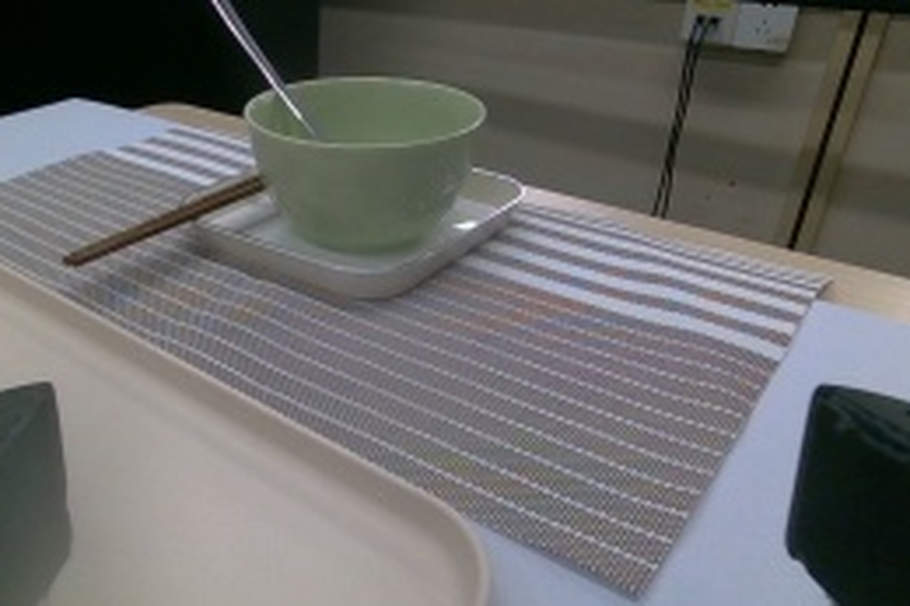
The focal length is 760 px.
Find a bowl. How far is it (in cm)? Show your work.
Location: (369, 180)
Endpoints: (260, 164), (470, 164)
Span in the image = 470 - 260 = 210 px
Actual span ≈ 9.9 cm
Depth = focal length × actual span / span in the image = 760 × 9.9 / 210 = 35.8 cm
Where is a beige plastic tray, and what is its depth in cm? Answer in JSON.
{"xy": [271, 597], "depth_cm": 20.6}
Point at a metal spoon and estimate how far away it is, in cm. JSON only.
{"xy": [264, 64], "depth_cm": 42.0}
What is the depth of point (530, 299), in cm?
35.3
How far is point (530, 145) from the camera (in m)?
1.568
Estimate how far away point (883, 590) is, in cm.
7.1
